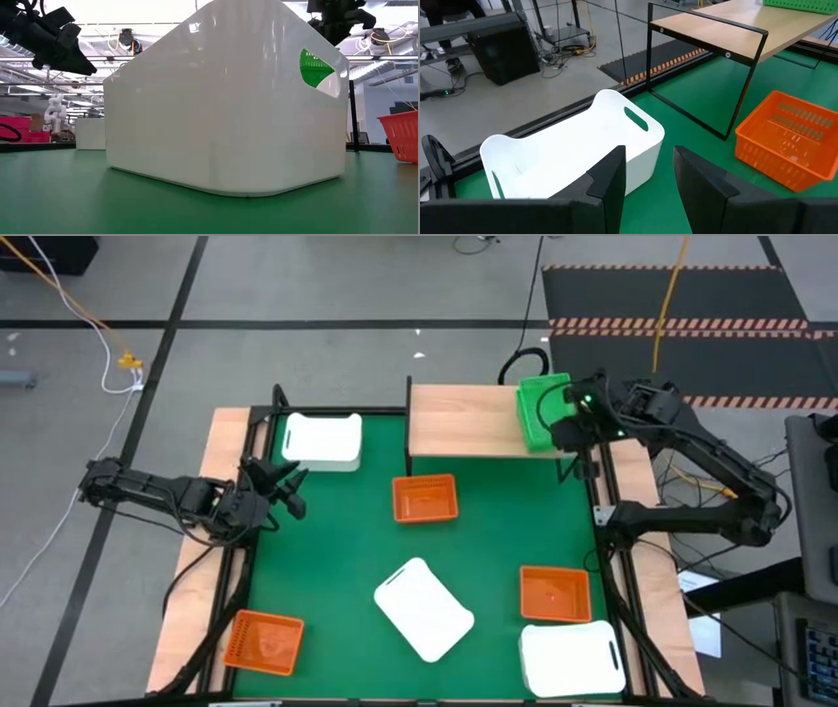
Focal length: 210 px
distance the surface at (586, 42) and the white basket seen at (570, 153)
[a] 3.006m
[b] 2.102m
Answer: [a] 3.006m
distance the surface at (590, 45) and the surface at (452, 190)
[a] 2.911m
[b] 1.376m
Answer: [a] 2.911m
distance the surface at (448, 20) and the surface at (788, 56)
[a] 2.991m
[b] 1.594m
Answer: [a] 2.991m
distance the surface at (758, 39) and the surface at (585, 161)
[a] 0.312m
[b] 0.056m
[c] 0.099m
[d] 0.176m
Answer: [a] 0.312m
